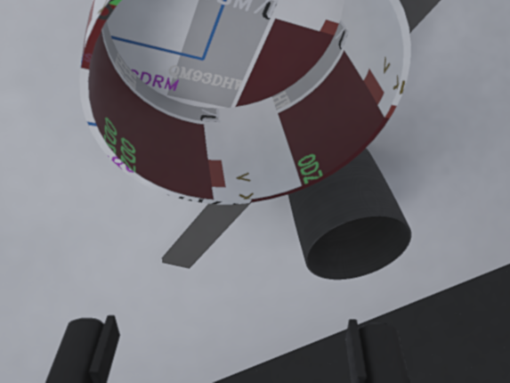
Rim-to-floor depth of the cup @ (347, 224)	59 millimetres
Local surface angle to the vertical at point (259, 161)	2 deg
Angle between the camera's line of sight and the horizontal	40 deg
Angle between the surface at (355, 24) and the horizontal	85 deg
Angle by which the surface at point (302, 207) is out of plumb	1 deg
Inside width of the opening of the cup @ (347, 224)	60 millimetres
